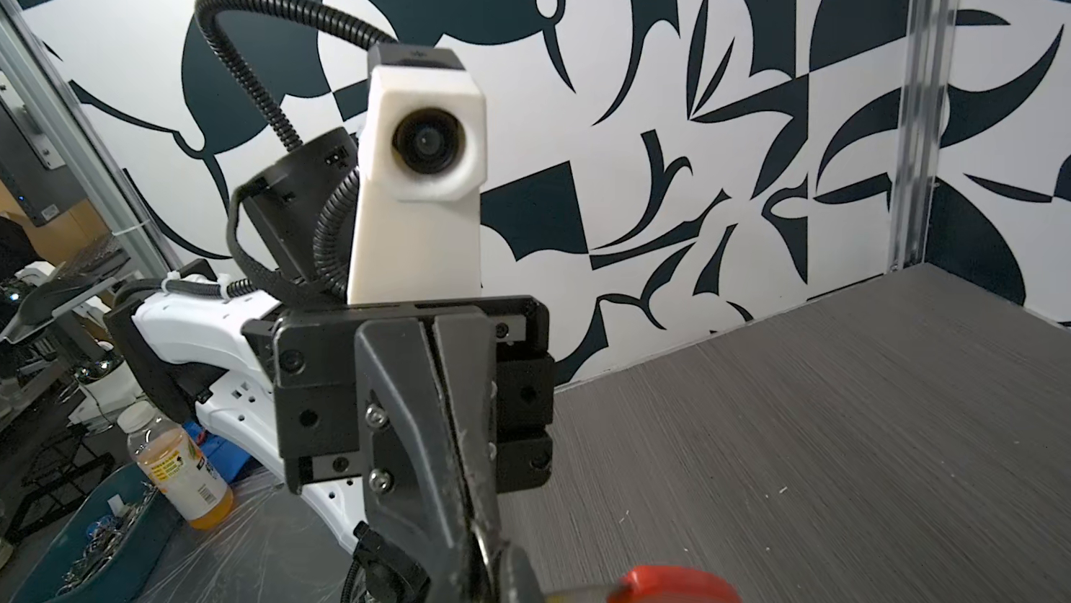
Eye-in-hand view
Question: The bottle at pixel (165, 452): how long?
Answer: It comes to about 0.202 m.

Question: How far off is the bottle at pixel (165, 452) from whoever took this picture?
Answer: 0.659 m or so.

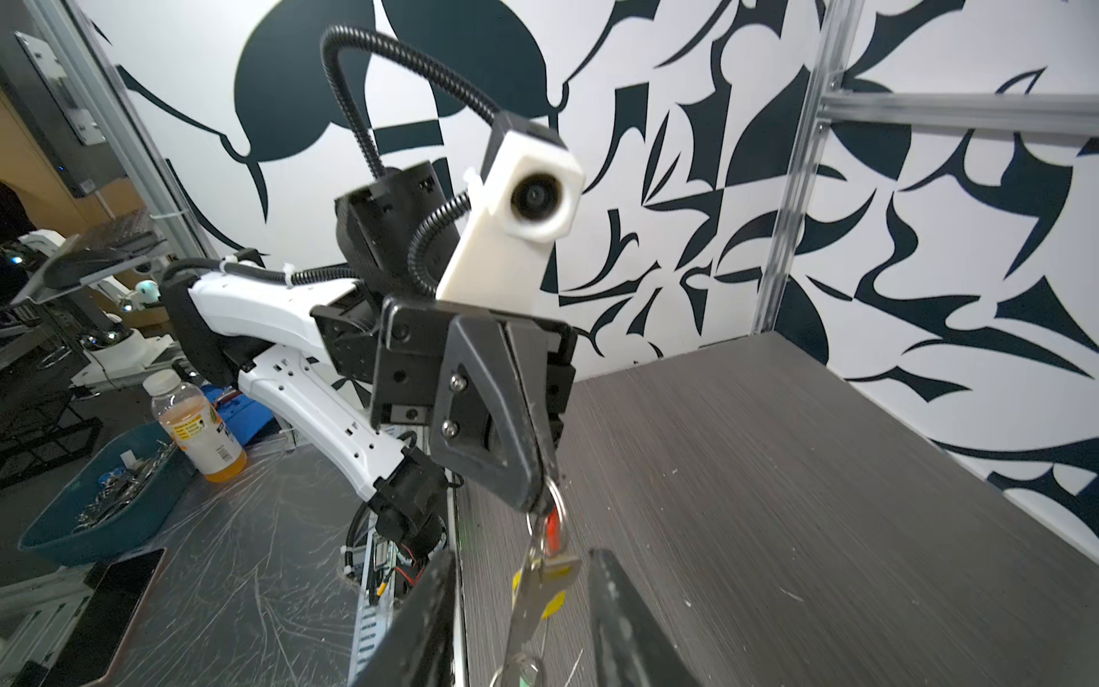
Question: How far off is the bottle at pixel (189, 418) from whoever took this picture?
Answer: 0.604 m or so.

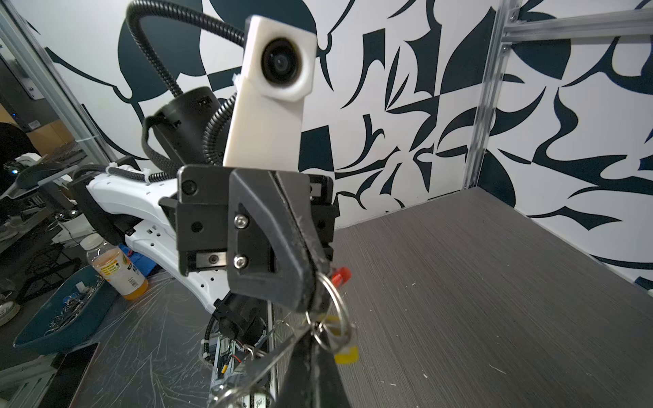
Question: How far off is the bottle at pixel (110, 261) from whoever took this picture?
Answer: 0.589 m or so.

